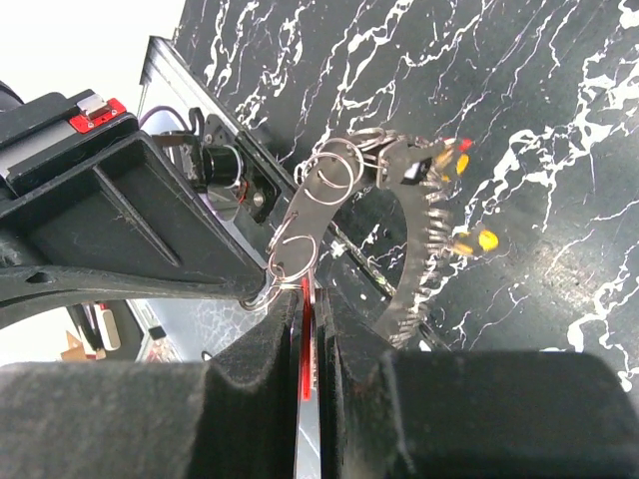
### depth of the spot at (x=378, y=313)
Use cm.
47.9 centimeters

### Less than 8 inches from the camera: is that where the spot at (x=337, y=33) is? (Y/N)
N

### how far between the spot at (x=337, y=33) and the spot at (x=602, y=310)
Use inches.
15.5 inches

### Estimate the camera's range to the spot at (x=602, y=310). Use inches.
12.8 inches

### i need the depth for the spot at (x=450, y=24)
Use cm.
37.2 centimeters

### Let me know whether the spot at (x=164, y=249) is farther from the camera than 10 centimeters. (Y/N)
Y

